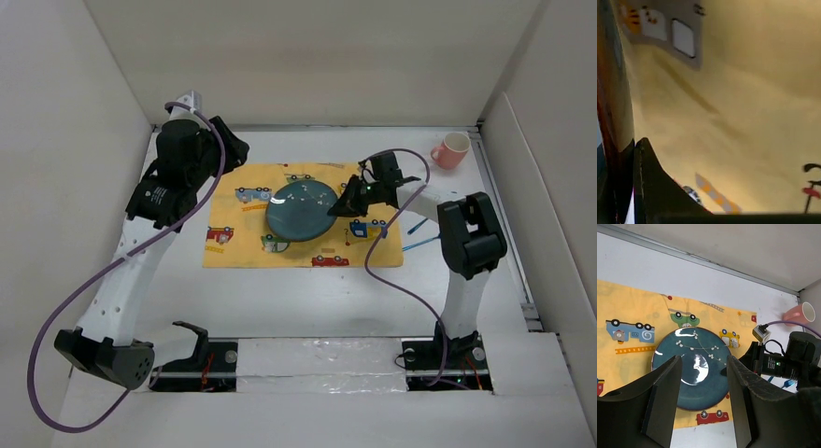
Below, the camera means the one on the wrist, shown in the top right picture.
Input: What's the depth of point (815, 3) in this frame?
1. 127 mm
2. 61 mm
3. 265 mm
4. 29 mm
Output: 1
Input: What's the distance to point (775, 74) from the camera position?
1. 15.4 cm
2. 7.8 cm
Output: 1
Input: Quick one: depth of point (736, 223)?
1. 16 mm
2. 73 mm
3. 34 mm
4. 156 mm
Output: 3
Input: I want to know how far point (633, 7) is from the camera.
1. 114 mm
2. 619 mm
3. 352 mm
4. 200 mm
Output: 4
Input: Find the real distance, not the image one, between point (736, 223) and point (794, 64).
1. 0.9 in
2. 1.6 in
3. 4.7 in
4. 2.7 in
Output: 3
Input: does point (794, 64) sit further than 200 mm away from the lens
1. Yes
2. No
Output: 2
